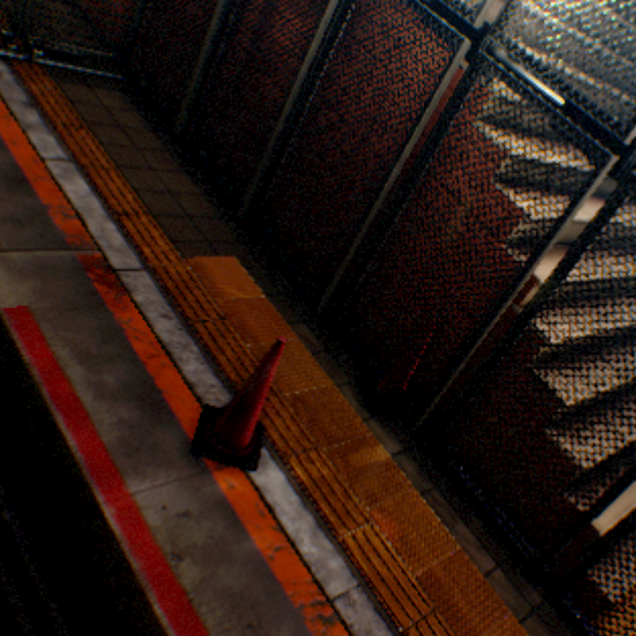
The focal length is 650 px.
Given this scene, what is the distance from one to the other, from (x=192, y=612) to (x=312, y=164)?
3.70m

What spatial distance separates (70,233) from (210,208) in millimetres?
1410

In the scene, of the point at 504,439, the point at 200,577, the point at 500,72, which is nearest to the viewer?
the point at 200,577

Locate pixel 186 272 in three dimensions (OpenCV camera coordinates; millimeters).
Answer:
(-970, -352, 5249)

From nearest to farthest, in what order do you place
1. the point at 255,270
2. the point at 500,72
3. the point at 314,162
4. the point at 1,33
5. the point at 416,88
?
1. the point at 500,72
2. the point at 416,88
3. the point at 314,162
4. the point at 255,270
5. the point at 1,33

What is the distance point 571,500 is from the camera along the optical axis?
4113 mm

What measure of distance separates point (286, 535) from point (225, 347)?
58.6 inches

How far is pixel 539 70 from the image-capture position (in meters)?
3.76

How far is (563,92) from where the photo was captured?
12.0ft

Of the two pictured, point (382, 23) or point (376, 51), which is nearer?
point (382, 23)

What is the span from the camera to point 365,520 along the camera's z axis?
13.2 ft

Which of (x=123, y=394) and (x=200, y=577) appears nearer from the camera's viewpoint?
(x=200, y=577)

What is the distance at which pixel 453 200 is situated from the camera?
14.1 ft

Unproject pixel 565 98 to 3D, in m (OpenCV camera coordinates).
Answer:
(1.44, -1.27, 3.61)

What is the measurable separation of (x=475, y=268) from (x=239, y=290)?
6.59ft

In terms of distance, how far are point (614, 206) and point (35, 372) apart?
11.1 ft

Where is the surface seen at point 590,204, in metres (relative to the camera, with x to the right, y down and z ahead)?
(2.27, -0.95, 5.15)

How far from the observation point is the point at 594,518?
4.06 meters

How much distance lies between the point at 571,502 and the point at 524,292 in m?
1.44

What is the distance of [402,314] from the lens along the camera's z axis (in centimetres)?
507

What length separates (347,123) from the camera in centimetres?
496

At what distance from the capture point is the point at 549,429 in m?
3.90

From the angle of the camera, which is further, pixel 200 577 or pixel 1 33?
pixel 1 33
